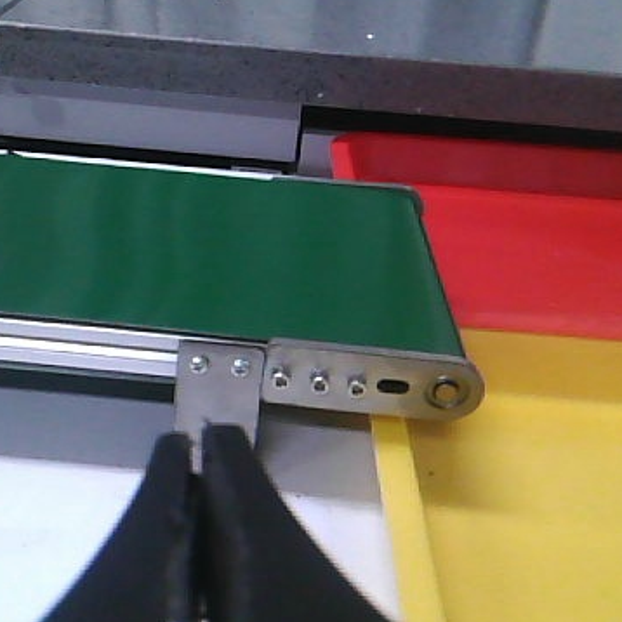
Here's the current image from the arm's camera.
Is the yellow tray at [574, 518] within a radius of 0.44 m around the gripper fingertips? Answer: yep
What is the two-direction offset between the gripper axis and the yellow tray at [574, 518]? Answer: 0.146 m to the right / 0.143 m down
